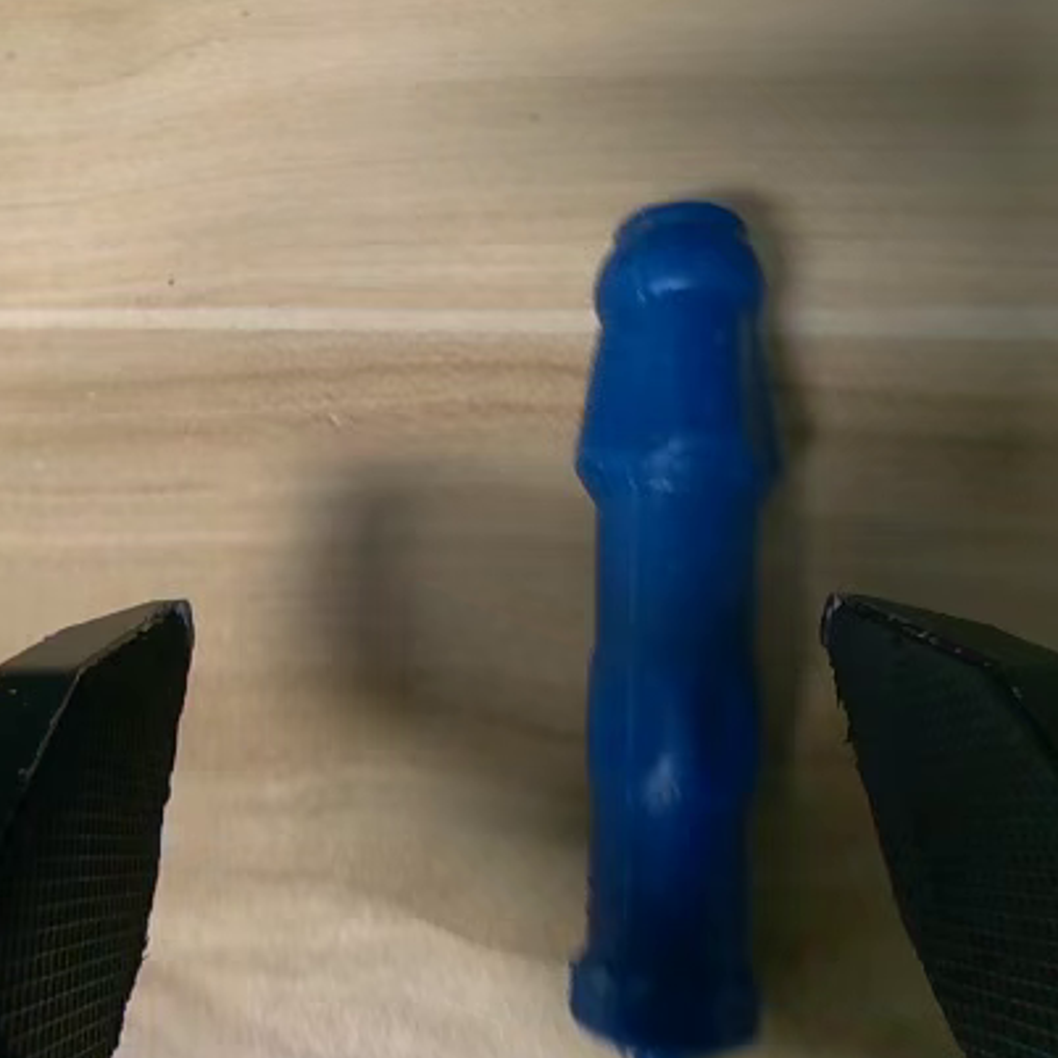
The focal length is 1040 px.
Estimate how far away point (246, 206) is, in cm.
15.6
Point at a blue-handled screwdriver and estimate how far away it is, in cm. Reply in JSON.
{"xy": [677, 617], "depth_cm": 10.7}
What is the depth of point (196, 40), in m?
0.168
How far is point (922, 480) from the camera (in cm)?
12.2
